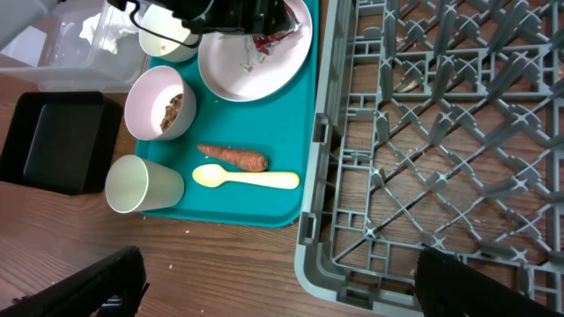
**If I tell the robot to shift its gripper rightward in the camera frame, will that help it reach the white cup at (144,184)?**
No

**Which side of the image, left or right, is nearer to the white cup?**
Left

